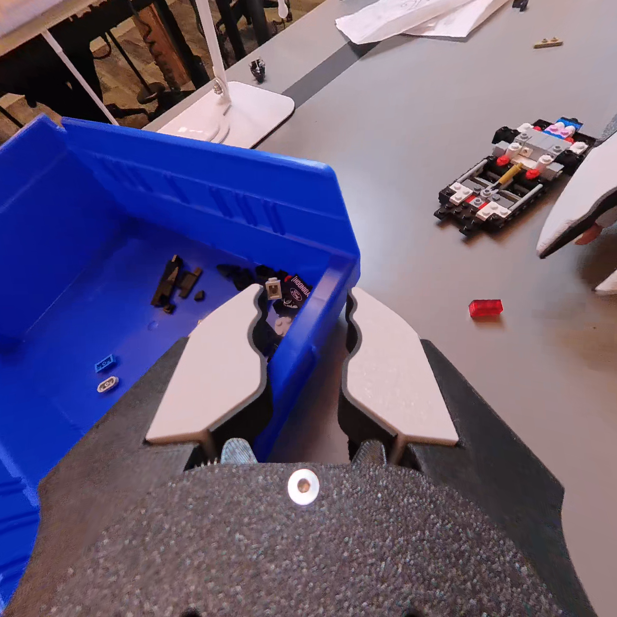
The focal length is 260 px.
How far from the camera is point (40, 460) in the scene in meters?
0.155

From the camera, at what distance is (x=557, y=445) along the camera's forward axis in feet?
0.453

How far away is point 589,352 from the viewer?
0.153 meters

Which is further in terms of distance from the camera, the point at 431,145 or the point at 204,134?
the point at 204,134

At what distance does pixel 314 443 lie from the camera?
0.539 feet

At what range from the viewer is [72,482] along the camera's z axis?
0.052 m

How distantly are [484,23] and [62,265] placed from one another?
1.823 feet

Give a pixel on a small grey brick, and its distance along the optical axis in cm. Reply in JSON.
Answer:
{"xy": [273, 288], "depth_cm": 20.0}

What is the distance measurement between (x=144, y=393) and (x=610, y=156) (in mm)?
221

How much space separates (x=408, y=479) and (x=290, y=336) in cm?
9.9

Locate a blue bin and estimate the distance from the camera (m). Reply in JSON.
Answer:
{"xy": [200, 187], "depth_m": 0.179}

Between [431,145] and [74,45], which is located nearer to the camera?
[431,145]

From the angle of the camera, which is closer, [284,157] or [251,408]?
[251,408]

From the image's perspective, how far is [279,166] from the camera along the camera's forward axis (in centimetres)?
12.8

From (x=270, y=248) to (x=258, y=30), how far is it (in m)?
0.511

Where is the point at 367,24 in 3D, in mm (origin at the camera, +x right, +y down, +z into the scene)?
(83, -397, 362)

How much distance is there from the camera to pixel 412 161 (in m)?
0.247

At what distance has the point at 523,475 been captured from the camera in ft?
0.180

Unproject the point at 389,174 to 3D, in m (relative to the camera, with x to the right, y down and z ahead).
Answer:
(0.077, -0.128, 0.247)
